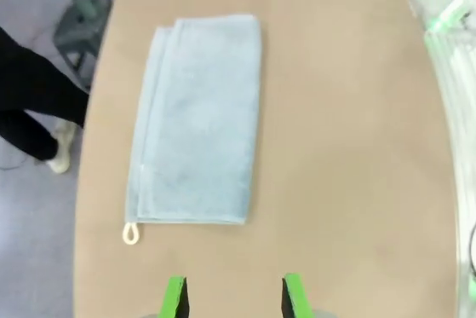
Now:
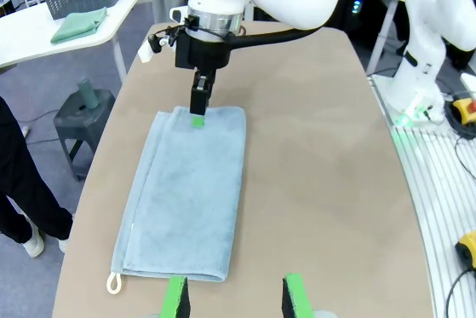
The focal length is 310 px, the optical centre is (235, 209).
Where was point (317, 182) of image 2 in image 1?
[343, 104]
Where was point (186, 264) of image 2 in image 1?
[203, 209]
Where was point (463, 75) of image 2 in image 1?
out of view
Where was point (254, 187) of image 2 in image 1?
[272, 112]
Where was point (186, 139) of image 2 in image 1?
[191, 58]
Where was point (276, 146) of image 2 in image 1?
[296, 60]
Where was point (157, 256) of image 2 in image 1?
[171, 199]
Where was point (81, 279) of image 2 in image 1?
[97, 231]
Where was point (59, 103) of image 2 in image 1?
[56, 16]
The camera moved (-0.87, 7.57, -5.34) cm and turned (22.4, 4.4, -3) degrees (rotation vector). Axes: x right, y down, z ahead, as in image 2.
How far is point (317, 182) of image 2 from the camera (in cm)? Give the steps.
Match in image 1: (343, 104)
Lens distortion: too large to triangulate
Depth ~ 52.7 cm
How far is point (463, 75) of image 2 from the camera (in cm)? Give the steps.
Match in image 1: out of view, so can't triangulate
Depth ~ 94.5 cm
